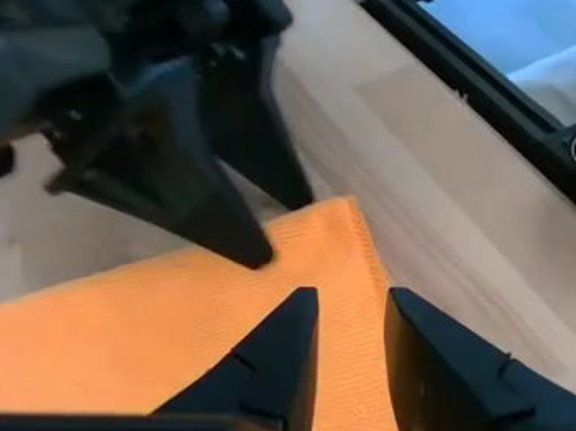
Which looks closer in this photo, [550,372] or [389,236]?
[550,372]

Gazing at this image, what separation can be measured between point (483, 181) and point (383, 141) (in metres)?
0.053

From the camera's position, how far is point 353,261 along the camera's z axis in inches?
8.93

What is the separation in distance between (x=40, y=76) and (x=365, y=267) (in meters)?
0.143

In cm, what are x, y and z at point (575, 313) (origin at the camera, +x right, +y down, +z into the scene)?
(11.3, 3.9, 20.4)

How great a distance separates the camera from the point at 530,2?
1.611 meters

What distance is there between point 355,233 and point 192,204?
77 mm

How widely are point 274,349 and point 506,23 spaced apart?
5.643ft

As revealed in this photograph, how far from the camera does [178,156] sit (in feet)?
0.602

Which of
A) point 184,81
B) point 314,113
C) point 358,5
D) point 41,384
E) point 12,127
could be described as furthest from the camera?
point 358,5

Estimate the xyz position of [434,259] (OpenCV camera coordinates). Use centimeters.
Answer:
(6.2, 1.9, 22.5)

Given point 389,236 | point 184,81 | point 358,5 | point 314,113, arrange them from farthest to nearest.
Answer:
point 358,5 > point 314,113 > point 389,236 > point 184,81

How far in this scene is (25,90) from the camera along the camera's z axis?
0.135m

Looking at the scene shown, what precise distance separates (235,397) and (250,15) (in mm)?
215

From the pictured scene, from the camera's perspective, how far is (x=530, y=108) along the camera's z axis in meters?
0.268

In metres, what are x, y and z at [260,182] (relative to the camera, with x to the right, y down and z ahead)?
(-0.013, -0.015, 0.248)

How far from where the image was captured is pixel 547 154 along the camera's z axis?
248mm

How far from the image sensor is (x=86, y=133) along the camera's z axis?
0.172 m

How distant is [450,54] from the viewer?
0.303 metres

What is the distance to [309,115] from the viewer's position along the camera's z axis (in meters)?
0.287

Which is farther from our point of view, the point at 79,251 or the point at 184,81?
the point at 79,251

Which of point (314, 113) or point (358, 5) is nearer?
point (314, 113)

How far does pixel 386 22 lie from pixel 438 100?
0.086m
